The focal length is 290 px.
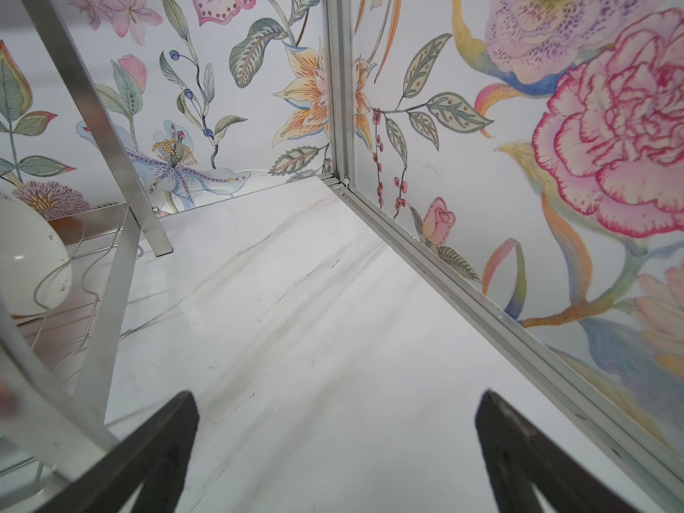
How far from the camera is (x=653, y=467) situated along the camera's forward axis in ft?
0.672

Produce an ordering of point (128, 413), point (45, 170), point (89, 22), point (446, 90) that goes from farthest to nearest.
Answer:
point (45, 170)
point (89, 22)
point (446, 90)
point (128, 413)

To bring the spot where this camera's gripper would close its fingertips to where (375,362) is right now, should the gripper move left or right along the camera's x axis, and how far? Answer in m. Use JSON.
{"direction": "right", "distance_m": 0.030}

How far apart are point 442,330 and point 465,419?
6.9 cm

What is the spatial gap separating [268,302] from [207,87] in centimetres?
34.4

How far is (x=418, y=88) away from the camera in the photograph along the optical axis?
1.122 feet

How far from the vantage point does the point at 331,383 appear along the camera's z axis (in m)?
0.226

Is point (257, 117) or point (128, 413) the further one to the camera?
point (257, 117)

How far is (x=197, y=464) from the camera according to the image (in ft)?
0.625

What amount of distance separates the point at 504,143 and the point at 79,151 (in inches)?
21.70

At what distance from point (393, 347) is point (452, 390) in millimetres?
52

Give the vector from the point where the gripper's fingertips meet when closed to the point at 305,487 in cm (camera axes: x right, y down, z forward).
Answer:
(-1.9, 8.5, 8.3)

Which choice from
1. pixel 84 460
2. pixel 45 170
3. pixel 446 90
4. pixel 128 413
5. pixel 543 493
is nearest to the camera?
pixel 543 493

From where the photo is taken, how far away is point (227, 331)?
268 mm

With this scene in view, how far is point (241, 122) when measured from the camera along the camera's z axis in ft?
1.546

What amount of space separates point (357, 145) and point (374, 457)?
0.457 meters

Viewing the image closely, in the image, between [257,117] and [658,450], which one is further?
[257,117]

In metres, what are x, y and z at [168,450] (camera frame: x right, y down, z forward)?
(-0.048, 0.050, 0.081)

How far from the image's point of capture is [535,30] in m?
0.217

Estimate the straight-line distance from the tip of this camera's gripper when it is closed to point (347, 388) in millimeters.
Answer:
136

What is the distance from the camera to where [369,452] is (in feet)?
0.628

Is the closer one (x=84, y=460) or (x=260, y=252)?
(x=84, y=460)

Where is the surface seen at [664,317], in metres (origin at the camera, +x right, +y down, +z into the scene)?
(0.220, 0.039, 0.204)

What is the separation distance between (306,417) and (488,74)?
0.314m

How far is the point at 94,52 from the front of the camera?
1.166 ft

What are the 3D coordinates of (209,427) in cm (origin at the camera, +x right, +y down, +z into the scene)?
(-9.5, 11.4, 20.7)

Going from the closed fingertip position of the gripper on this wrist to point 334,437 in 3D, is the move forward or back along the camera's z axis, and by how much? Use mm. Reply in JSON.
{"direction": "forward", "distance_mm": 102}
